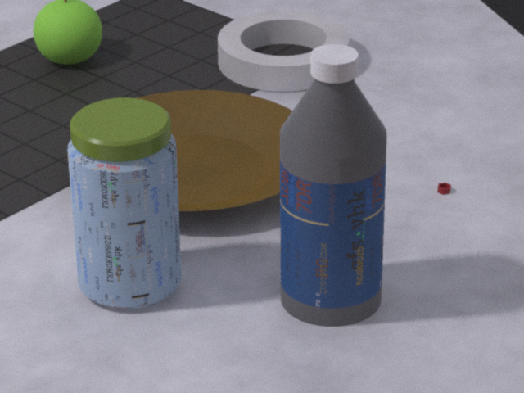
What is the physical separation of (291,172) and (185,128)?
0.29 metres

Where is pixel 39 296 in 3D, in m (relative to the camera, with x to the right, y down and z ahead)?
(-0.154, 0.070, 1.139)

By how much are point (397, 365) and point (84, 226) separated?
0.23 meters

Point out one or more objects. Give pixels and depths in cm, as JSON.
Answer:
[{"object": "jar", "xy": [124, 202], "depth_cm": 107.4}]

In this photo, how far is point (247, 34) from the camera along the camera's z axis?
1463 mm

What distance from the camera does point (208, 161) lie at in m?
1.29

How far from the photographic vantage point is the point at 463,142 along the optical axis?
1327mm

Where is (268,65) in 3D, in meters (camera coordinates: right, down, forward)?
(0.006, -0.111, 1.394)

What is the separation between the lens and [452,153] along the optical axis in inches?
51.58

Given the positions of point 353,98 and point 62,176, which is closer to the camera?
point 353,98

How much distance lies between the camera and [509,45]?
148.3cm

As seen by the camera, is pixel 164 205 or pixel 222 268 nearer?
pixel 164 205

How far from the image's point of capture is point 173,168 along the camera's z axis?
1.09 m

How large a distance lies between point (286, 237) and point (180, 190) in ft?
0.60

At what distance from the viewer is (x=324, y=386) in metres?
1.05

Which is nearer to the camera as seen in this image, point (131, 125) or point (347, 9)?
point (131, 125)

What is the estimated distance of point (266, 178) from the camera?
126.3cm

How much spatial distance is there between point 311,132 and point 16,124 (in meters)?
0.39
